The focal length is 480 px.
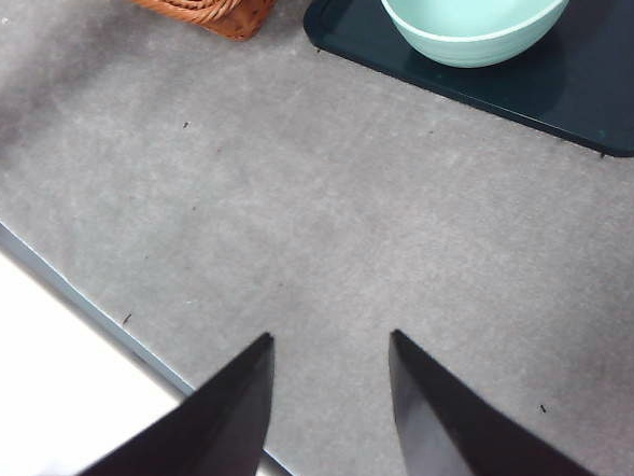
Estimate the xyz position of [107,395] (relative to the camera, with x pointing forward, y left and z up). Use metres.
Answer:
(0.336, 0.142, -0.107)

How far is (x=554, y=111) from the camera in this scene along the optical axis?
0.297 meters

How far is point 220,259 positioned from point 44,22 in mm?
357

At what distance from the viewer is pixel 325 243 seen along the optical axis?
0.320 meters

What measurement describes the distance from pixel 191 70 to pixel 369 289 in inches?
9.87

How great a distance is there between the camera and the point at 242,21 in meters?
0.382

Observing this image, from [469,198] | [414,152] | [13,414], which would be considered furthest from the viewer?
[13,414]

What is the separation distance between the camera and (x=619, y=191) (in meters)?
0.274

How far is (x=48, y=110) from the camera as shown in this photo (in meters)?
0.456

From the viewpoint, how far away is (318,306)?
30.8cm

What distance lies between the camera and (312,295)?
0.312m

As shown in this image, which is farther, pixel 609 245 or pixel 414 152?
pixel 414 152

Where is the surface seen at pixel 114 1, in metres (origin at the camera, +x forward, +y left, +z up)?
(0.480, 0.198, 0.232)

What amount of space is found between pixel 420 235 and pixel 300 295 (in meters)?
0.086

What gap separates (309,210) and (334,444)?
147 millimetres

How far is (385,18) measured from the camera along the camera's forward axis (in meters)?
0.365

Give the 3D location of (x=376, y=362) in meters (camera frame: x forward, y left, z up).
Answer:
(0.286, -0.035, -0.073)

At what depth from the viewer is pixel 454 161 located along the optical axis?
0.312 metres

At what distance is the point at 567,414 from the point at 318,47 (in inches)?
11.86

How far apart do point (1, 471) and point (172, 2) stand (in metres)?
0.353

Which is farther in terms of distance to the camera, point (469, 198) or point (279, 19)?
point (279, 19)

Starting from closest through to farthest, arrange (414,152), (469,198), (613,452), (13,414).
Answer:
(613,452), (469,198), (414,152), (13,414)

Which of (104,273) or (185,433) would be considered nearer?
(185,433)
